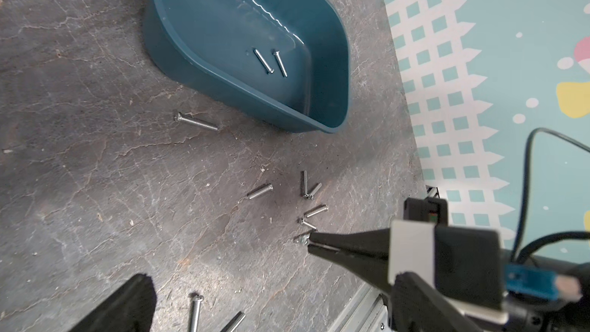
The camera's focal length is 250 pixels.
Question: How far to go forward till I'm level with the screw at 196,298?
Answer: roughly 7.5 centimeters

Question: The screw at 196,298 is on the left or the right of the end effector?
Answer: left

